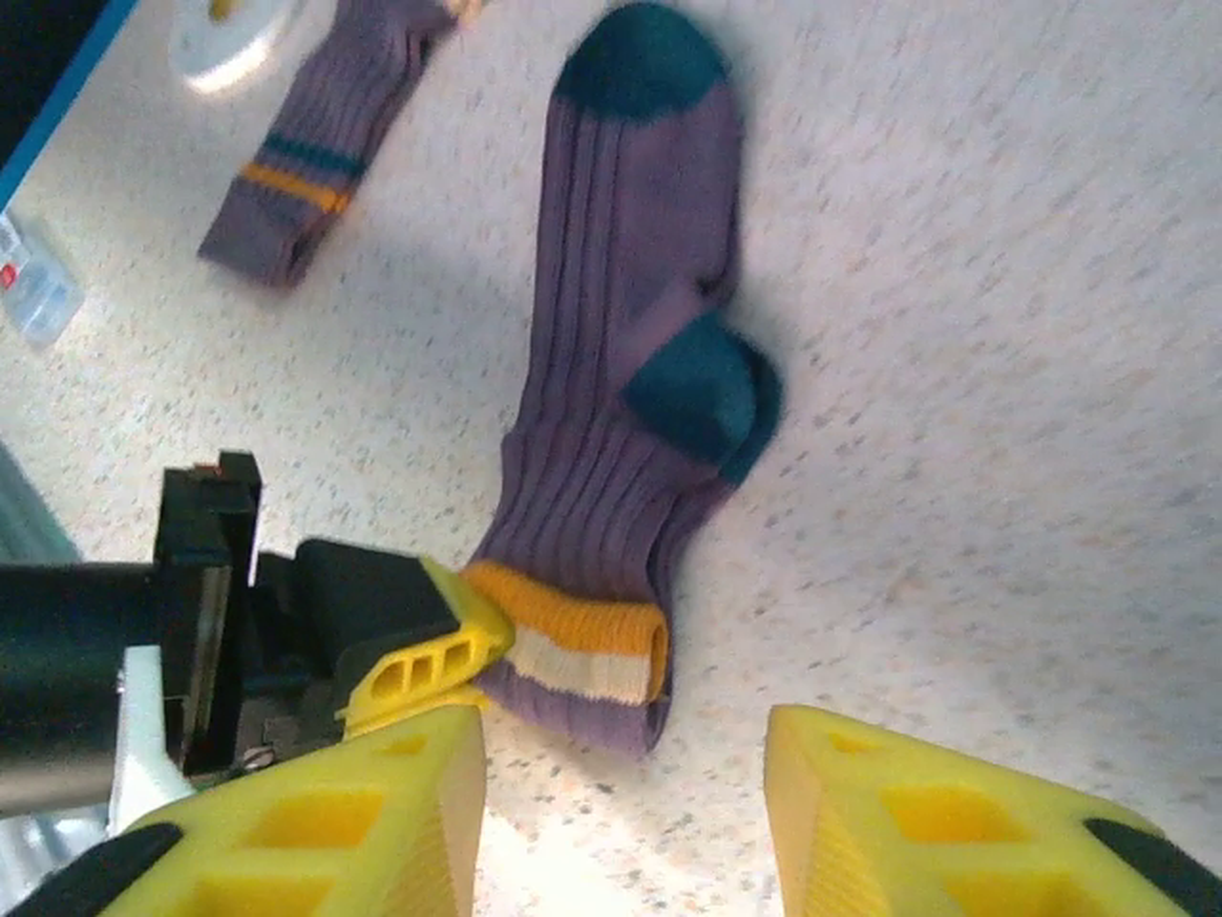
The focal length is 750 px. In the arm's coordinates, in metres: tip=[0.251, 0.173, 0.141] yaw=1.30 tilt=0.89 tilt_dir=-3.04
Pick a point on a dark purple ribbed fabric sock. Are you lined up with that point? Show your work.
Dark purple ribbed fabric sock: at (358, 77)
Where the gripper would land, going straight down: (820, 740)
Gap right in the picture: about -0.195 m
Gap up in the picture: about 0.315 m
Picture right, in the arm's axes = (cos(yaw), sin(yaw)) = (cos(1.30), sin(1.30)) = (0.267, 0.964)
Picture up, in the arm's axes = (-sin(yaw), cos(yaw)) = (-0.964, 0.267)
Move = gap right * picture right + gap up * picture up = -0.195 * (0.267, 0.964) + 0.315 * (-0.964, 0.267) = (-0.356, -0.104) m
New position = tip + move = (0.251, 0.173) + (-0.356, -0.104) = (-0.105, 0.069) m
Length of the move = sqrt((-0.356)^2 + (-0.104)^2) = 0.371 m
Lined up (within 0.02 m)? 0.371 >= 0.02, so no
